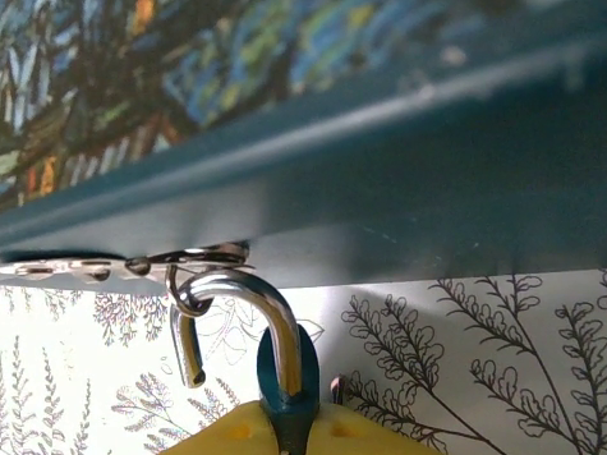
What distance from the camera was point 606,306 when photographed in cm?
7.9

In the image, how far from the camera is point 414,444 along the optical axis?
2.92 inches

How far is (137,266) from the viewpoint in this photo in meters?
0.07

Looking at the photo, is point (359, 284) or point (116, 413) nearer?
point (359, 284)

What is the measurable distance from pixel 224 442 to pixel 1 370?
204 millimetres

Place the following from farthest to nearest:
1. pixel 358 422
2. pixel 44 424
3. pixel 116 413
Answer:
pixel 44 424
pixel 116 413
pixel 358 422

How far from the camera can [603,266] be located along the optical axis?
0.258 feet

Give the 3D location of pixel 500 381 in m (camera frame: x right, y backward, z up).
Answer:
(0.034, -0.087, -0.027)

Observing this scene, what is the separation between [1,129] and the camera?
6.3 cm

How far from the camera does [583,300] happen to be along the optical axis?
81 mm

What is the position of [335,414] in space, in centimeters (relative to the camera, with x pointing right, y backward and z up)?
(0.5, -8.5, -3.2)

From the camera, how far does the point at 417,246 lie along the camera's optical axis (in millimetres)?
68

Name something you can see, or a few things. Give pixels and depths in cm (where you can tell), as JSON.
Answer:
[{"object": "hasp", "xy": [129, 263], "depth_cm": 7.4}, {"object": "single night-sky box", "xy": [409, 180]}]

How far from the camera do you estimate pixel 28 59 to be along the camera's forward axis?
2.44 inches

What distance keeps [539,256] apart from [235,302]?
0.08 meters

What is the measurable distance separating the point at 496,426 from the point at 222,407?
71 millimetres

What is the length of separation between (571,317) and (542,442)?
2.1 cm

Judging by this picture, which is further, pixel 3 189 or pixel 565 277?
pixel 565 277
